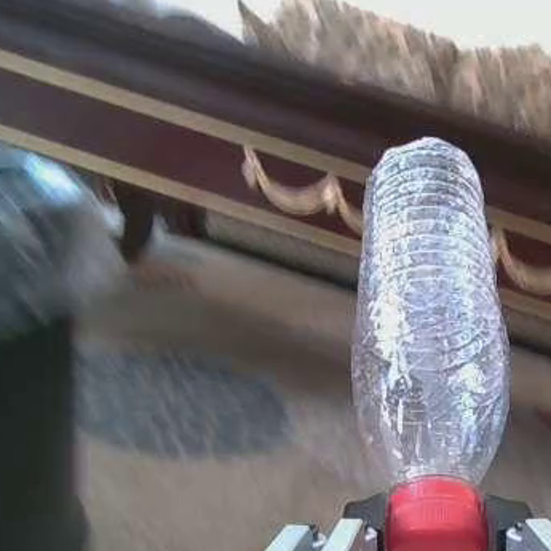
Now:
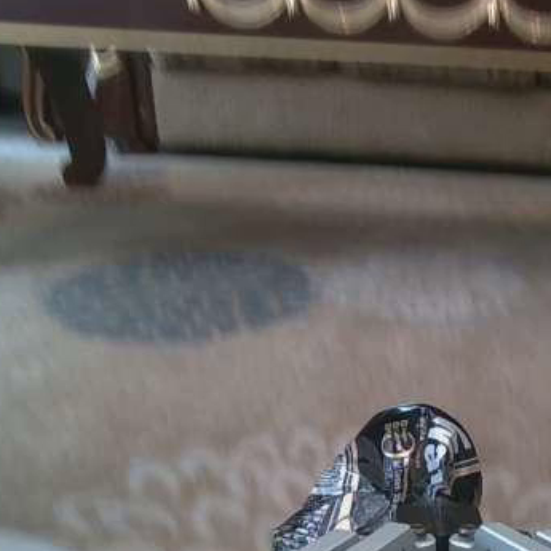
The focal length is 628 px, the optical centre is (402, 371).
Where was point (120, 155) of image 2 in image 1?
[167, 234]
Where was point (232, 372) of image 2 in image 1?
[183, 500]
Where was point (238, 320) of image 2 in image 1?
[208, 444]
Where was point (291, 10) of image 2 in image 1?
[330, 208]
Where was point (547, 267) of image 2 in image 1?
[506, 457]
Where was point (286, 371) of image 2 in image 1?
[232, 511]
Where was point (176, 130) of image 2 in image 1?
[223, 226]
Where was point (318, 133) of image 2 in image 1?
[348, 263]
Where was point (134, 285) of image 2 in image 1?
[130, 381]
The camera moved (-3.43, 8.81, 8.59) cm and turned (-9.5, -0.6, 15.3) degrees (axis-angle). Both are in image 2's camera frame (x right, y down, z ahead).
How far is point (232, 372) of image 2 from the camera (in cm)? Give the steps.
In image 1: (183, 500)
Lens distortion: small
Without the rotation = (183, 500) rotated by (9.5, 0.6, -15.3) degrees = (223, 445)
Disparity in y = 445 - 372 = 73 px
Pixels from centre = 445 - 371 = 74 px
Depth = (focal length × move down - pixels from centre × move ahead) / disparity = (628 × 8.81 - 74 × 8.59) / 73 = (5532.68 - 635.66) / 73 = 4897.02 / 73 = 67.1 cm
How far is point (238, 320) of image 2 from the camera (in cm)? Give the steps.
In image 1: (208, 444)
Lens distortion: small
Without the rotation = (208, 444) rotated by (9.5, 0.6, -15.3) degrees = (229, 388)
Disparity in y = 388 - 320 = 68 px
Pixels from centre = 388 - 371 = 17 px
Depth = (focal length × move down - pixels from centre × move ahead) / disparity = (628 × 8.81 - 17 × 8.59) / 68 = (5532.68 - 146.03) / 68 = 5386.65 / 68 = 79.2 cm
